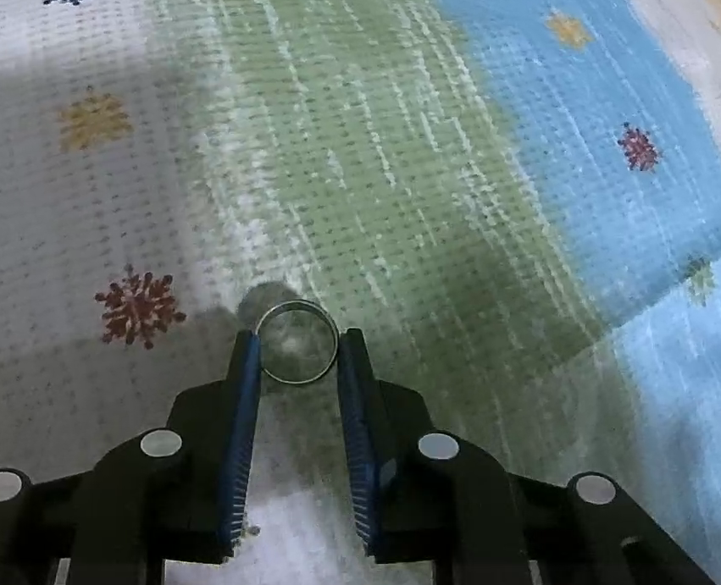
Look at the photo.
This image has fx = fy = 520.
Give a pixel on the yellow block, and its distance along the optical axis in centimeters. Not found.
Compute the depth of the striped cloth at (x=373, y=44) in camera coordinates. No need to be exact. 17 cm.
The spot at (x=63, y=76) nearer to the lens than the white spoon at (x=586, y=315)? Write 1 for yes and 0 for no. Not in the image.
